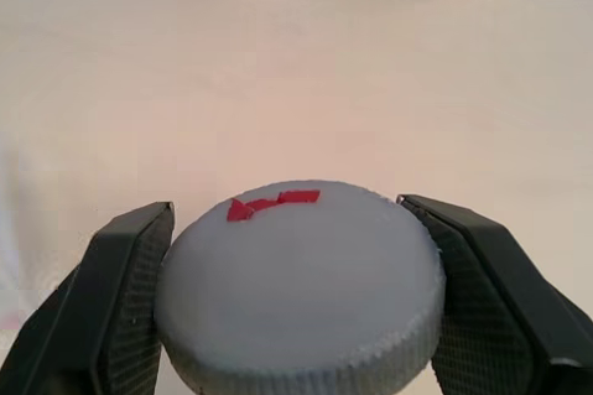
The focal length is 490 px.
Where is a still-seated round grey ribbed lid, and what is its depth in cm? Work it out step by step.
Position in the image: (298, 308)
Edge pixels: (156, 301), (442, 301)
Size in pixels = 442 - 156 = 286 px
Physical size: about 4.4 cm
Distance from the camera = focal length * physical size / size in pixels = 490 * 4.4 / 286 = 7.5 cm
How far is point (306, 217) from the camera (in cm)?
8.7
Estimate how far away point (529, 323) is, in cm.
6.0
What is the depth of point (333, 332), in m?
0.07
